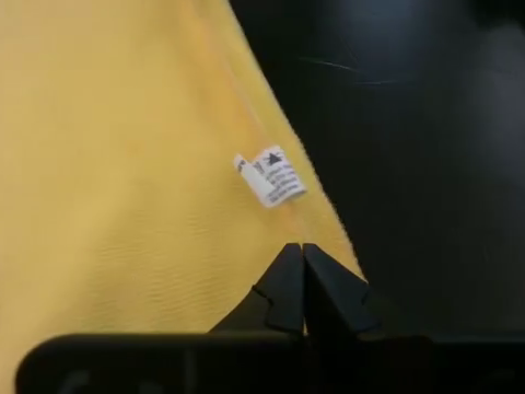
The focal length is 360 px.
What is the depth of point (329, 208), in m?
0.148
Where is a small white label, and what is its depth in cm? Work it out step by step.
Pixel: (269, 177)
Endpoints: (257, 155), (284, 200)
Size in the image = sqrt((284 - 257)^2 + (200 - 155)^2) = 52 px
True size: about 2.1 cm
Depth = focal length * true size / size in the image = 360 * 2.1 / 52 = 14.5 cm
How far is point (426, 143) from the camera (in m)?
0.166
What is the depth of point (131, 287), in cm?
12.8
